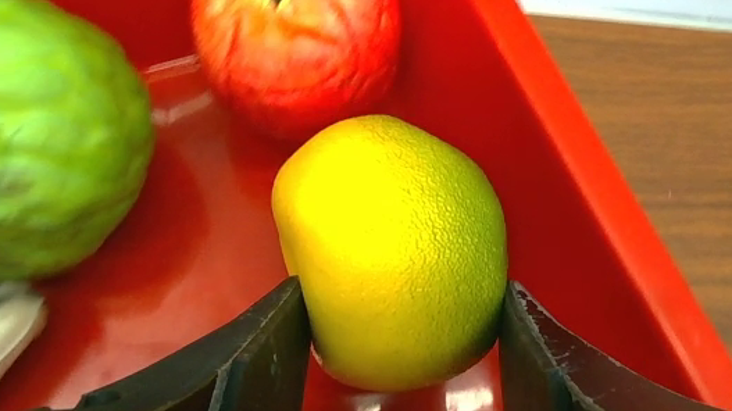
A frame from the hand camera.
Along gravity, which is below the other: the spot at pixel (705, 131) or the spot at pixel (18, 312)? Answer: The spot at pixel (705, 131).
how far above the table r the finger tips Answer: Approximately 4 cm.
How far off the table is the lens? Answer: Approximately 19 cm.
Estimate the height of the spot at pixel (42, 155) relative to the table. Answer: Approximately 7 cm.
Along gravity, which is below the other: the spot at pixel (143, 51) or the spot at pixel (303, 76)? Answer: The spot at pixel (143, 51).
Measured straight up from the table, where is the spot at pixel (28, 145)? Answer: Approximately 7 cm.
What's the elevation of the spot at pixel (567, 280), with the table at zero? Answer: Approximately 5 cm.
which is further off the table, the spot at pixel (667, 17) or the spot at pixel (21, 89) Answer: The spot at pixel (21, 89).
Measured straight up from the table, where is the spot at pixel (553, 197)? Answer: Approximately 7 cm.
